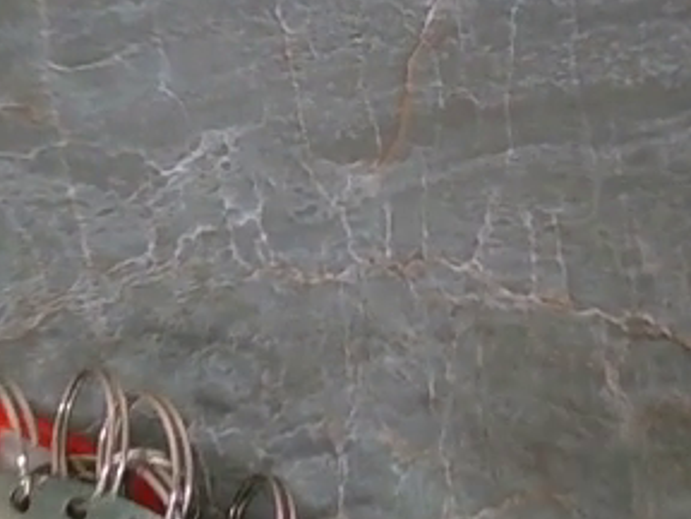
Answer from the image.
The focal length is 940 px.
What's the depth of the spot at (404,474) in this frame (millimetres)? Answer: 142
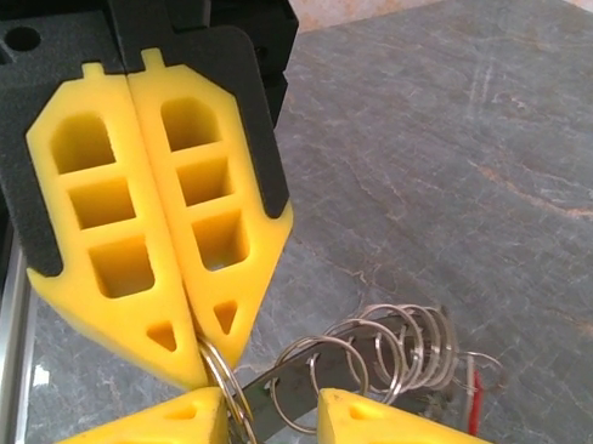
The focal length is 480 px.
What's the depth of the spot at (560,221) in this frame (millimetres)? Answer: 375
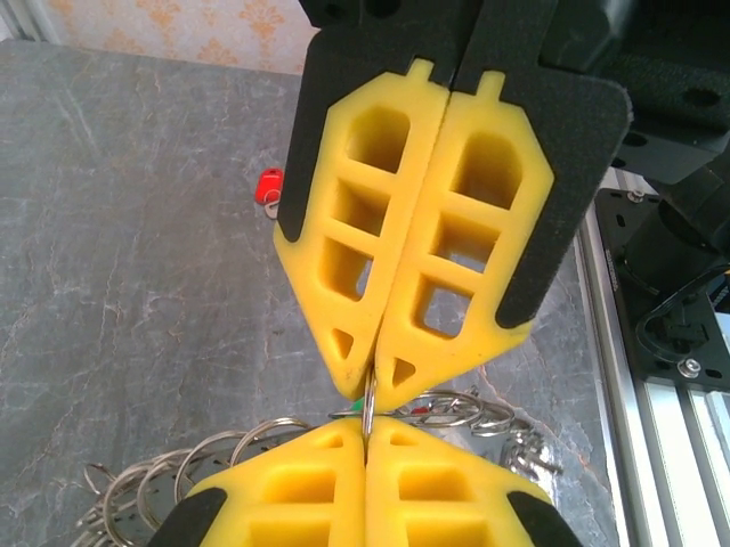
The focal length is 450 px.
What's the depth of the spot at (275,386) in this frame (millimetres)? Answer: 303
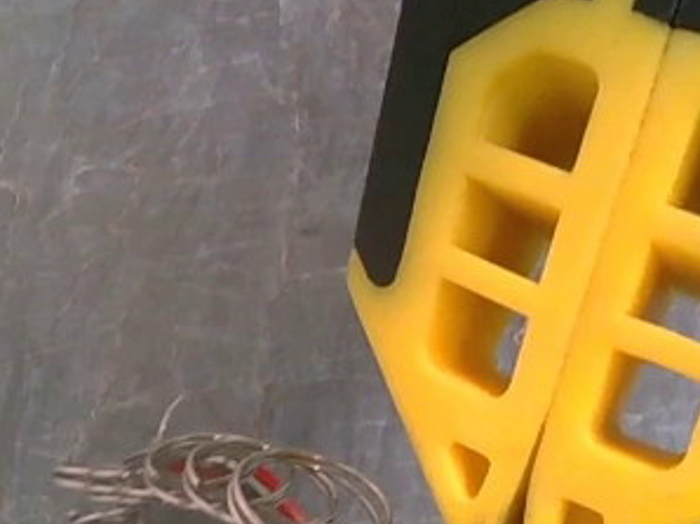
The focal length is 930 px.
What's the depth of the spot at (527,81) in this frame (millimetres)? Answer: 93
